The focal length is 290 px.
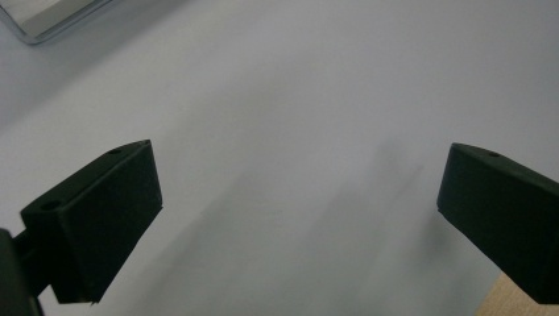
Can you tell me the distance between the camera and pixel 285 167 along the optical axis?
0.426 feet

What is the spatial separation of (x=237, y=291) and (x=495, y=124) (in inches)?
5.43

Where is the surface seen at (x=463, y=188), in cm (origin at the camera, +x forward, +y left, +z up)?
(8.2, -5.3, -0.9)

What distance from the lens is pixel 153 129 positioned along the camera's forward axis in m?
0.142

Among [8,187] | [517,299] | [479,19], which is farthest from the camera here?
[479,19]

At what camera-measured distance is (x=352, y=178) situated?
12.6 centimetres

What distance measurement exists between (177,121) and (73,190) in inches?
3.40

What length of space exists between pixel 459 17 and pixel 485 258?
13.2 centimetres

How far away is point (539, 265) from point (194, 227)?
11.0cm

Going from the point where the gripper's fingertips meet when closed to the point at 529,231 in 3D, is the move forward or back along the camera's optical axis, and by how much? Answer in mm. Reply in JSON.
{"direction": "back", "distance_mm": 48}

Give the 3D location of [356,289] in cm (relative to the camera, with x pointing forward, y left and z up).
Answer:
(10.8, -2.9, -5.0)

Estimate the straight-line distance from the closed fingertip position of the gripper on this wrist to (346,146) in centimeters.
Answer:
3.1

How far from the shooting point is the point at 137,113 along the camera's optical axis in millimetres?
147

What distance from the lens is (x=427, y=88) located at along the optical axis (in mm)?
144

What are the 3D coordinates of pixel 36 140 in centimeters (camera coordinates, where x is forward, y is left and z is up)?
(14.4, 12.3, 0.9)

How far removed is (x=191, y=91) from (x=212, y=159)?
43 mm

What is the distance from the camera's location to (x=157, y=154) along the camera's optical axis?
136 mm

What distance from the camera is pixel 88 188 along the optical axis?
62 millimetres

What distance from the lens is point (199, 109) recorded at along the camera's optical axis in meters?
0.146

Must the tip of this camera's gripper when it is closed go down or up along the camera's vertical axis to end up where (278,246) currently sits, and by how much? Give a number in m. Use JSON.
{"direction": "down", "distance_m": 0.034}

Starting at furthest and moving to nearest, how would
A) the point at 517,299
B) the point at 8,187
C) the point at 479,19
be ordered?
the point at 479,19 → the point at 8,187 → the point at 517,299

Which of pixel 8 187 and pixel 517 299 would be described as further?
pixel 8 187

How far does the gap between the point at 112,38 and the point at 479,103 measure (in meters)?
0.205

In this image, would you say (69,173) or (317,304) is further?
(69,173)

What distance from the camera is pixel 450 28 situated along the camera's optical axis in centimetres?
15.9

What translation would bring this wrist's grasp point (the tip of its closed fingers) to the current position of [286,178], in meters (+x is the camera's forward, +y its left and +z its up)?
(0.016, 0.007, -0.007)
